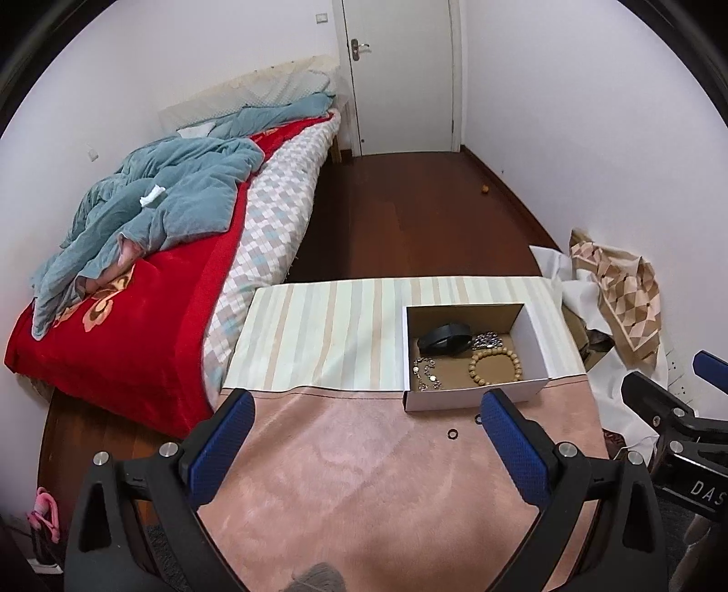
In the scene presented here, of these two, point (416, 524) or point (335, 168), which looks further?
point (335, 168)

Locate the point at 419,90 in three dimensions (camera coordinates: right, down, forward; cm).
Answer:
(41.7, -171.7, 167.0)

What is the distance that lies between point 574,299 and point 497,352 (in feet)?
1.851

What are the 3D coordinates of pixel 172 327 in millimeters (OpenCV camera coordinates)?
(-330, 31, 392)

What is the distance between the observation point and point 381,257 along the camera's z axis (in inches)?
48.81

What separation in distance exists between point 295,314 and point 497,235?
121.6 cm

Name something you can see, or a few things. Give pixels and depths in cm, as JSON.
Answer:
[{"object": "blue-grey quilt", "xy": [159, 205], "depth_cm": 56.5}]

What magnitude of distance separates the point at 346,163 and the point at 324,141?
36.54 inches

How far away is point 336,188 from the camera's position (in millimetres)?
1739

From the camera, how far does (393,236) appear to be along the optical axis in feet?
4.382

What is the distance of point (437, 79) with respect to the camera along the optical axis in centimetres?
157.9

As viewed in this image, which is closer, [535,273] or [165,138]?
[535,273]

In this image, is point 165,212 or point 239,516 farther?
point 165,212

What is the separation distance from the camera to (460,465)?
0.946 ft

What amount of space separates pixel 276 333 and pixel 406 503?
322mm

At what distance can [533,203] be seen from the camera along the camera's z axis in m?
1.229

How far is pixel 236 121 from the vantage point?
1.497 meters

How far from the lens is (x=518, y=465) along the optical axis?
72 mm
